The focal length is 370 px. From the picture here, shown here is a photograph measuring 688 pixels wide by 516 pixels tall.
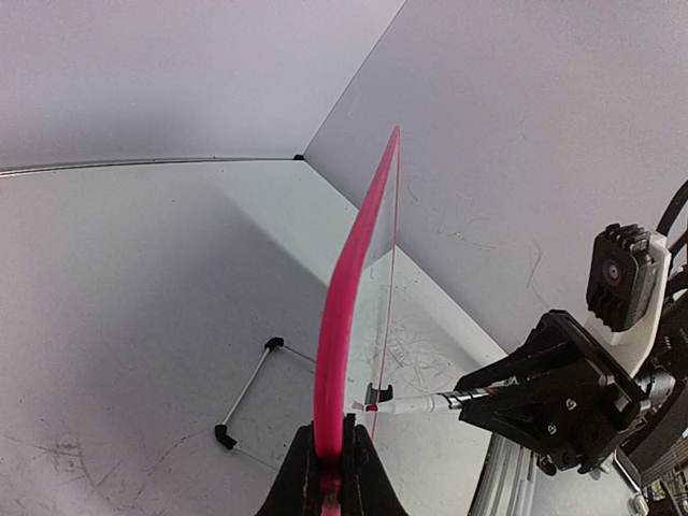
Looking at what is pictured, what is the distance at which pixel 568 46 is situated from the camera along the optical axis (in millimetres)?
591

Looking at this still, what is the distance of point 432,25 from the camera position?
739 millimetres

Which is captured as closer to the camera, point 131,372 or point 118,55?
point 131,372

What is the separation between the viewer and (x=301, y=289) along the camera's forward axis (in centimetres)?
54.3

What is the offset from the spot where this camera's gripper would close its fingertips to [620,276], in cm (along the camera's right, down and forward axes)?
(14.7, -3.9, 5.5)

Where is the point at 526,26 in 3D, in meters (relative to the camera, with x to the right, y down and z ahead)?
(0.424, -0.497, 0.628)

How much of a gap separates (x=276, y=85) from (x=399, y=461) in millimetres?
701

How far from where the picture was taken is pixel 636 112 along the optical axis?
544mm

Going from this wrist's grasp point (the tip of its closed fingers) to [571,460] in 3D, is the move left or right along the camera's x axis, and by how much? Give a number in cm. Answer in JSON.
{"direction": "right", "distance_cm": 14.0}

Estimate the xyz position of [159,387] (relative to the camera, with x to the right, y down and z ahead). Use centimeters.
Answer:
(-16.6, 12.9, 30.5)

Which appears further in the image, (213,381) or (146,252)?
(146,252)

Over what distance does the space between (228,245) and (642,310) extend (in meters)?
0.495

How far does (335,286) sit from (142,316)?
0.347 m

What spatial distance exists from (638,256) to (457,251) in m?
0.686

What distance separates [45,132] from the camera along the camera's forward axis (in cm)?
39.1

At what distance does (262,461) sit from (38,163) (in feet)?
1.666

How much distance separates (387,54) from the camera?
0.815 metres

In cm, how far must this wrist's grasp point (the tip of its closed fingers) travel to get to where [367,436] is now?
1.4

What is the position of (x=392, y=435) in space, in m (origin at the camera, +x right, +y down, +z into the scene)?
(0.072, 0.228, 0.411)

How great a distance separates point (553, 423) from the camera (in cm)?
17.0

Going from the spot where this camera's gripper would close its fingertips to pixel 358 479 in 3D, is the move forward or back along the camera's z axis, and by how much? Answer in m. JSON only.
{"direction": "back", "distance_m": 0.027}

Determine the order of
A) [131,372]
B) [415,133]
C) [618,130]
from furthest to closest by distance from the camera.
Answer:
[415,133] → [618,130] → [131,372]

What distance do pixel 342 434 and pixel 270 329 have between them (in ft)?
1.253

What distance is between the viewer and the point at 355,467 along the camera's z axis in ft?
0.236

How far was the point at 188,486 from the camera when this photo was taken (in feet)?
0.815

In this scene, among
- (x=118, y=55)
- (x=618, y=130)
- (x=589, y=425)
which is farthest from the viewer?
(x=618, y=130)
